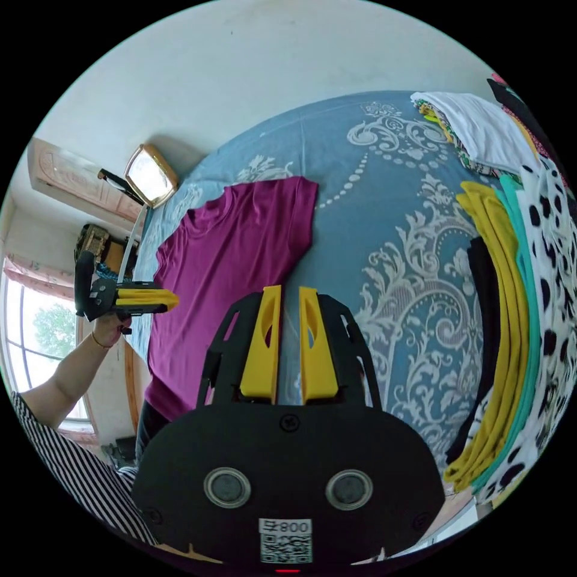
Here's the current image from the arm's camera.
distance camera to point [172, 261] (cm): 54.1
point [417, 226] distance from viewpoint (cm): 19.9
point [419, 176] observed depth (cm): 20.5
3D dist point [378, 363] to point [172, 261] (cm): 69.8
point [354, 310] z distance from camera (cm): 22.7
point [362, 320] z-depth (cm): 21.9
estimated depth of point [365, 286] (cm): 22.7
